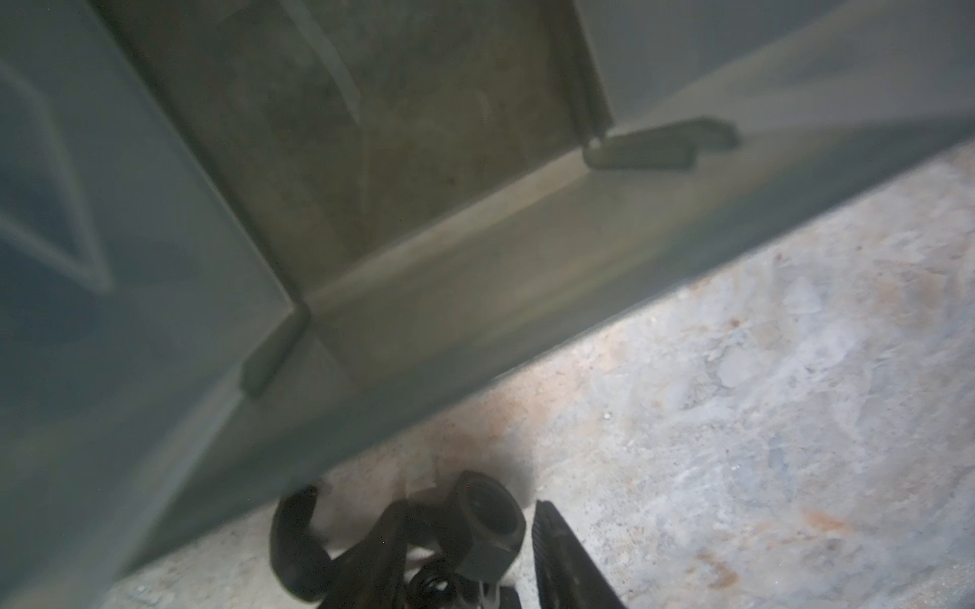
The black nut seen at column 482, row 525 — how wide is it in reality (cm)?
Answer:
2.1
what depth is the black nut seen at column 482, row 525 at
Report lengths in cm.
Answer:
8.0
